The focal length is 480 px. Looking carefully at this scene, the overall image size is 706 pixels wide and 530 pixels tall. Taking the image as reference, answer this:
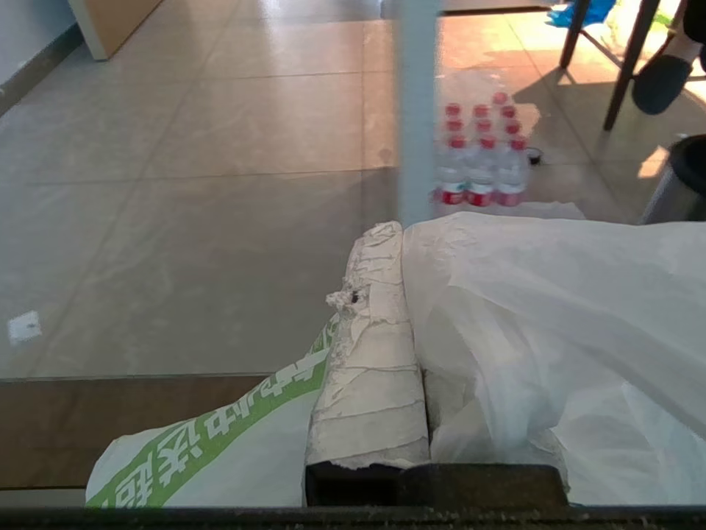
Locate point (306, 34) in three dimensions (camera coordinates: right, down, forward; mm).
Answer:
(-198, -978, 2026)

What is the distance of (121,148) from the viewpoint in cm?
144.6

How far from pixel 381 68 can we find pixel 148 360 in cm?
131.0

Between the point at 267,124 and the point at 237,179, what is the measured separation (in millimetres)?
293

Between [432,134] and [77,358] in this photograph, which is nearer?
[432,134]

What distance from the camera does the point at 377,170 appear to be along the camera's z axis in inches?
50.93

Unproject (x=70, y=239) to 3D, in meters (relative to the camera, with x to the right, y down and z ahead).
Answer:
(-0.683, -0.061, 1.161)

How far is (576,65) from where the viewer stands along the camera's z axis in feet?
5.502

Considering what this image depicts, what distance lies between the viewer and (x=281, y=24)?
2.115 metres

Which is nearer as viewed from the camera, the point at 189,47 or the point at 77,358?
the point at 77,358

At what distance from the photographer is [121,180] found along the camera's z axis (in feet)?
4.343

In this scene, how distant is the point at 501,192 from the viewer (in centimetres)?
103.3

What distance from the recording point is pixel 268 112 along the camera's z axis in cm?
154.8

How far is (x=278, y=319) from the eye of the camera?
37.47 inches

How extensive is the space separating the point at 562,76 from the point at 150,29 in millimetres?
1771

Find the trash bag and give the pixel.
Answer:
(590, 330)

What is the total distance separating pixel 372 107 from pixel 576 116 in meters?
0.631

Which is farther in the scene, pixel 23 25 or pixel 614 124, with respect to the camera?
pixel 23 25
